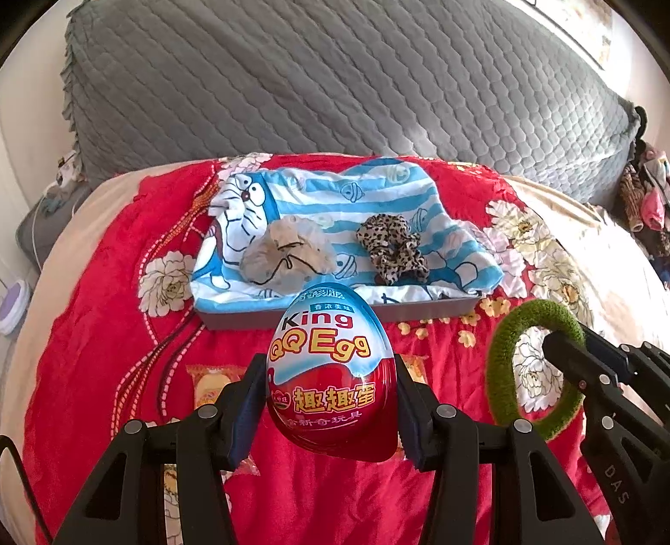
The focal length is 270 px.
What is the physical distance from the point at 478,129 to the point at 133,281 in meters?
0.78

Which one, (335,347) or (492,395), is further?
(492,395)

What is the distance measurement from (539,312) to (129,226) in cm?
48.2

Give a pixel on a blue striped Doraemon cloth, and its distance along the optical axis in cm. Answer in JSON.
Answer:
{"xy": [334, 198], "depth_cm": 38.6}

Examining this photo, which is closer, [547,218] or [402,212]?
[402,212]

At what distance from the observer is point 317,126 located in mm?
520

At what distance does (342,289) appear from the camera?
0.343 ft

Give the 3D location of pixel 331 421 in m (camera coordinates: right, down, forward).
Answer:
(-0.001, 0.047, 0.076)

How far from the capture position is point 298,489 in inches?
6.26

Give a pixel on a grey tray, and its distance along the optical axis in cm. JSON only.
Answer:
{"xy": [231, 321], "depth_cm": 23.8}

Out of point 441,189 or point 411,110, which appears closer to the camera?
point 441,189

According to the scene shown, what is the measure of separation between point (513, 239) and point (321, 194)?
0.31 m

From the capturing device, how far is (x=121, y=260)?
276 mm

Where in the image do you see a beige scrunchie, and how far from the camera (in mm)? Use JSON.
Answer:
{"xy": [287, 251], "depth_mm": 268}

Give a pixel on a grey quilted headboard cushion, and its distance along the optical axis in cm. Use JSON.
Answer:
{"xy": [334, 81], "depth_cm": 45.8}

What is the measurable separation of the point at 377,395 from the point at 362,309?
3.2 centimetres

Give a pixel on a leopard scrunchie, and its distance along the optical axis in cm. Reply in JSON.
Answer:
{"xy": [394, 247], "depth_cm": 30.4}

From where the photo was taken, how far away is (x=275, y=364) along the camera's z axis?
0.09 meters

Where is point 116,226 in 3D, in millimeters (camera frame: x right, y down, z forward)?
(-351, -82, 321)

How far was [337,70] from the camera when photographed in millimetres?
441

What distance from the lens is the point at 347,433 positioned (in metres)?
0.08

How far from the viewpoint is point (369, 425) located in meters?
0.08
